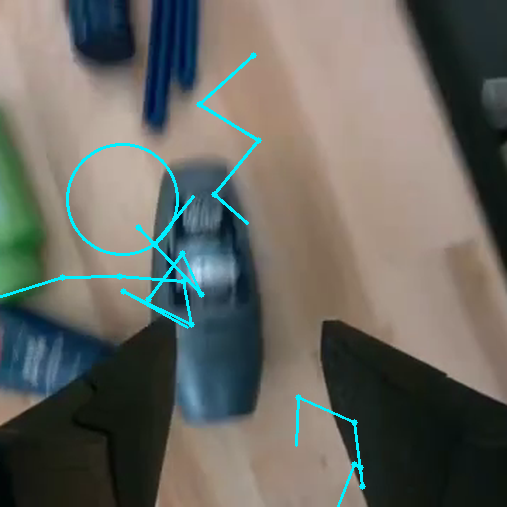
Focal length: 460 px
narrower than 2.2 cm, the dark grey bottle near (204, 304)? nope
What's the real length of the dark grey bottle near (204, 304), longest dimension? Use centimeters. 11.0 cm.
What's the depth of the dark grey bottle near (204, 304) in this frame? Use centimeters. Around 17.8 cm.
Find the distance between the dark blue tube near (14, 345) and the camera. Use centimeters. The depth is 20.3 cm.
